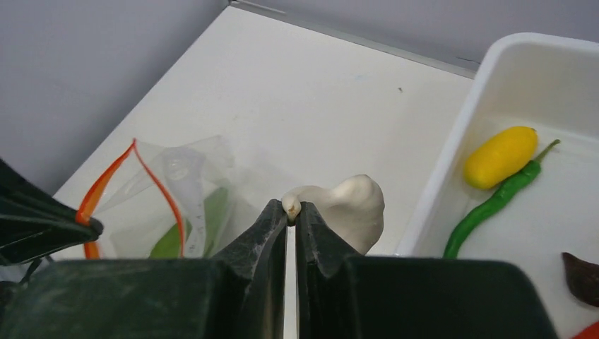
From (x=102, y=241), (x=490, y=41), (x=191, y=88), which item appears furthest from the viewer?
(x=191, y=88)

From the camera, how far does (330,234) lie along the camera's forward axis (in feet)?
0.32

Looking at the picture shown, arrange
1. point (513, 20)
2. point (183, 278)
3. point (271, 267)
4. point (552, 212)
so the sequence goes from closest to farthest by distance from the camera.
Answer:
point (183, 278), point (271, 267), point (552, 212), point (513, 20)

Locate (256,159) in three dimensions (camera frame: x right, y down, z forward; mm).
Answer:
(-75, -15, 568)

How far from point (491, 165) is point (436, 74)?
221 mm

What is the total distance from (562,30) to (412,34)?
0.23 metres

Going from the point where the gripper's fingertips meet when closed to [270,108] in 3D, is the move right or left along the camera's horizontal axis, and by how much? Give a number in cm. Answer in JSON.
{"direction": "left", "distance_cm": 5.2}

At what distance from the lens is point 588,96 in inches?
15.03

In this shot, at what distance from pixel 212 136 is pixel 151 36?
32.0 centimetres

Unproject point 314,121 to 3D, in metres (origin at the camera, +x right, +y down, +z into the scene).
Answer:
(0.033, -0.088, 0.573)

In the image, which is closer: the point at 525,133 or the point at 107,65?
the point at 525,133

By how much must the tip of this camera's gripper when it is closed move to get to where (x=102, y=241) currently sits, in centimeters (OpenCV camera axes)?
(-21.2, 6.3, 18.4)

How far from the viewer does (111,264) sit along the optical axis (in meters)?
0.03

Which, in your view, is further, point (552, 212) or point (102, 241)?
point (552, 212)

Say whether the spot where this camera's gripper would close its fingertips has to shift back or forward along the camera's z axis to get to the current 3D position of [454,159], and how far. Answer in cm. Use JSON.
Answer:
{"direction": "forward", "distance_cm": 19.5}

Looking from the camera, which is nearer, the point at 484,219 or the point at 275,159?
the point at 484,219

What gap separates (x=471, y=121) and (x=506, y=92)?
0.430 ft

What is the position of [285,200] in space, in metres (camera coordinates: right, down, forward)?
(-0.006, 0.015, 0.142)

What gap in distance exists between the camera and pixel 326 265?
0.07m

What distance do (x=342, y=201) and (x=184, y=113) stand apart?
1.911 feet

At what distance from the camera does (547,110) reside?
1.414 ft

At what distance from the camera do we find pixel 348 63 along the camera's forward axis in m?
0.61

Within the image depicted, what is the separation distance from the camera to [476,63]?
0.54 m

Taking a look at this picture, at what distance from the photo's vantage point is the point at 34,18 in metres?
0.54

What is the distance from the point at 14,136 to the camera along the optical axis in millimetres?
591

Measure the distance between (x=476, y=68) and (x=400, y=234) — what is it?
0.33m

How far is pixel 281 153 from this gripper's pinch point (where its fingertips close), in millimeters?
415
